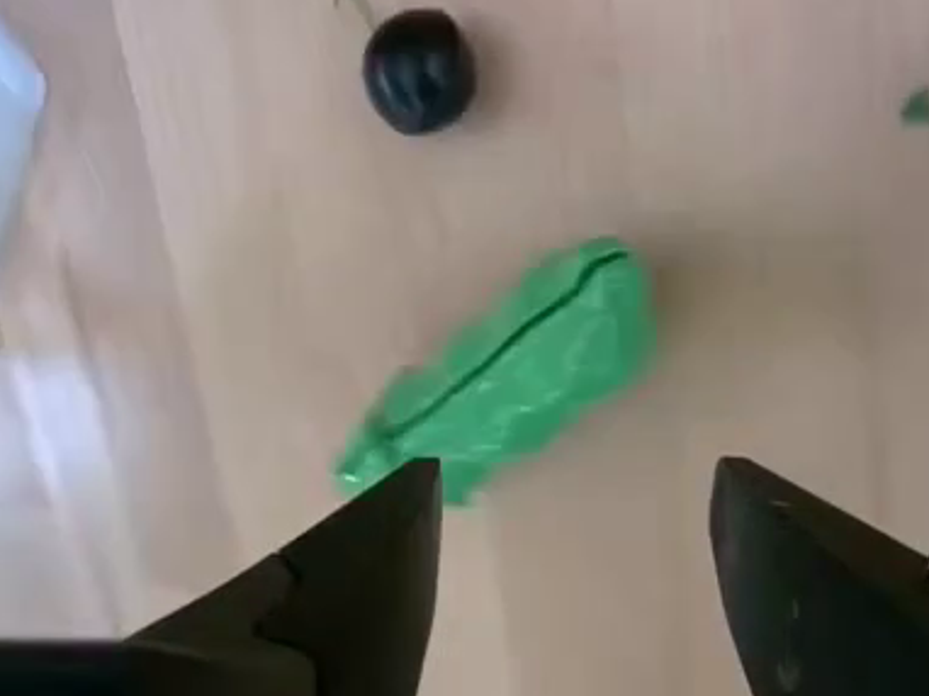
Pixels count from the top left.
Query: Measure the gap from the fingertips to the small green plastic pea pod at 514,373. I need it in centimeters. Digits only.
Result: 5.0
